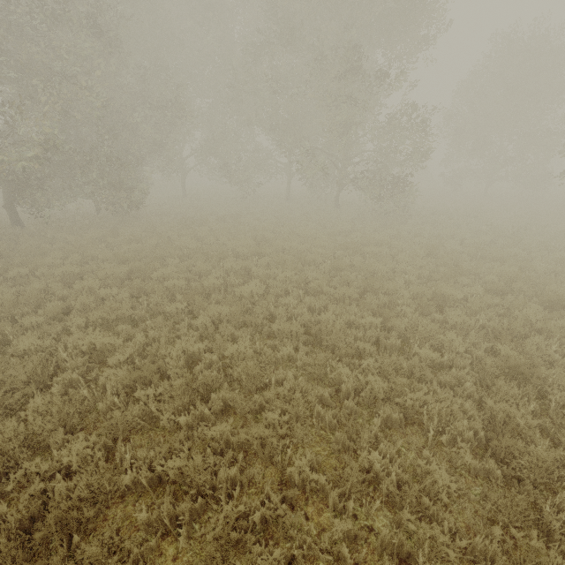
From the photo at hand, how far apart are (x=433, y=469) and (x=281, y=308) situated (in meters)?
4.58

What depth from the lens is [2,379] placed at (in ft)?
16.9

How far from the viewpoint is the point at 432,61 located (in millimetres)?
15680

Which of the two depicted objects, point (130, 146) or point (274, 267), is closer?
point (274, 267)

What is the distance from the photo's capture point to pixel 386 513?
353 centimetres

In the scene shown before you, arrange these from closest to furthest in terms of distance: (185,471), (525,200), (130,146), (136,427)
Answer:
(185,471)
(136,427)
(130,146)
(525,200)

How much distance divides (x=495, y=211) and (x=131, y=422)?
23935 mm

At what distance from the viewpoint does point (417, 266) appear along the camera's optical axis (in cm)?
1046

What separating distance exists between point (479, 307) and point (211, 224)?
12.7 meters

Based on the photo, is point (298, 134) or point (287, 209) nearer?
point (298, 134)

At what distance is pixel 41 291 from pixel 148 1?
1961 cm

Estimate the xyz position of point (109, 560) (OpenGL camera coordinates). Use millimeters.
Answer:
(-1741, -2801, -2850)

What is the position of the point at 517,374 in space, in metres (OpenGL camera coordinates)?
(4.40, -1.73, -5.29)

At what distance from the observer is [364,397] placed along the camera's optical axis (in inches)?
194

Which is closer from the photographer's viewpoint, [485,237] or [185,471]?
[185,471]

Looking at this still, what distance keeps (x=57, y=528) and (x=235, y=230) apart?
13.6 m

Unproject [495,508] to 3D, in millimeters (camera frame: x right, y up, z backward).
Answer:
(2693, -2849, -3568)

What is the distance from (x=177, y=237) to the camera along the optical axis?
13.9 meters

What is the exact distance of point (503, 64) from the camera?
20844 mm

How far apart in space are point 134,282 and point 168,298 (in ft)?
3.44

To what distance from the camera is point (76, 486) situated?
3.62m

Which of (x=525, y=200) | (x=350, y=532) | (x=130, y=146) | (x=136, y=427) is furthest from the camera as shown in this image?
(x=525, y=200)

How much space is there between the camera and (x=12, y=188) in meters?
15.0
